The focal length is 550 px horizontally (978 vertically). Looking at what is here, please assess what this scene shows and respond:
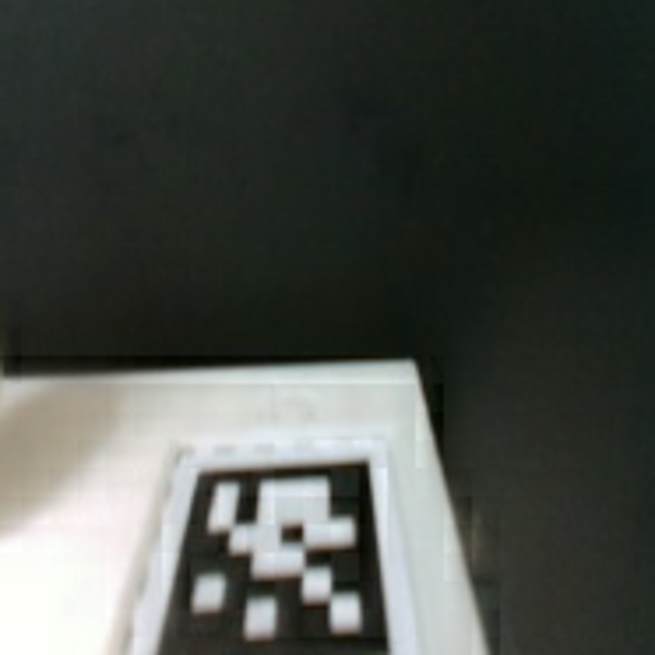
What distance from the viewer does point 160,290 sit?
9.0 centimetres

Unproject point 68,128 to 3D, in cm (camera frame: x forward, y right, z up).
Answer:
(8.6, -3.9, 1.7)

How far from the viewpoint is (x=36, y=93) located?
0.085 meters

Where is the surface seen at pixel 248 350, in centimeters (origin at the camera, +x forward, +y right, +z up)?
(9.3, -1.3, -0.2)

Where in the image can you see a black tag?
[279, 561]

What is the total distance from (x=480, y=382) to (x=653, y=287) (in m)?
0.030

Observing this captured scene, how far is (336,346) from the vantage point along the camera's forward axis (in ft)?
0.305

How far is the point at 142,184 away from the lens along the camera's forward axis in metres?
0.087

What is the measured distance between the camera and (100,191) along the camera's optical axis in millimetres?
87

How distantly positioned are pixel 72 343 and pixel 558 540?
86 mm

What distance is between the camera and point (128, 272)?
0.090 meters

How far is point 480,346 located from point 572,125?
2.4 centimetres

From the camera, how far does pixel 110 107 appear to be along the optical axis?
0.085 m

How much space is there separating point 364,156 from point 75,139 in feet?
0.146

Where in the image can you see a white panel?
(79,463)

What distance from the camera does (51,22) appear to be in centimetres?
8.3
